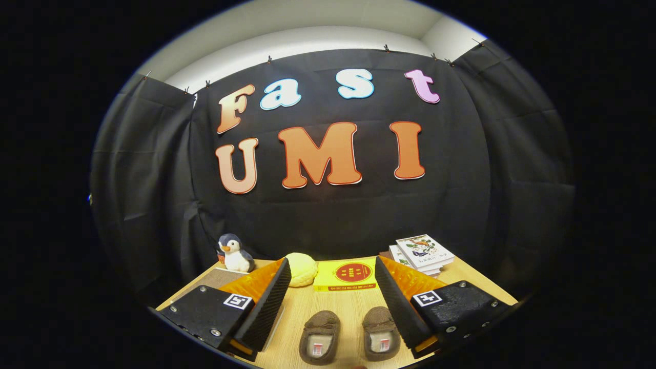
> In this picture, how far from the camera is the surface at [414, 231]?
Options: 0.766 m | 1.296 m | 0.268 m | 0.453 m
0.766 m
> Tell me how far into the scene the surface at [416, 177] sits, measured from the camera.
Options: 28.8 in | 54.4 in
28.8 in
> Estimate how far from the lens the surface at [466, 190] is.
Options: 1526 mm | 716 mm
716 mm
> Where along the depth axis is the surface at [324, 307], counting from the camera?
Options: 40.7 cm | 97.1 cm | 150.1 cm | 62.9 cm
40.7 cm
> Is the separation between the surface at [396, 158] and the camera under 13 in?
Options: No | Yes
No
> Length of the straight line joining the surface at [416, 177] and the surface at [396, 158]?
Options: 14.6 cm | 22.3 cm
14.6 cm
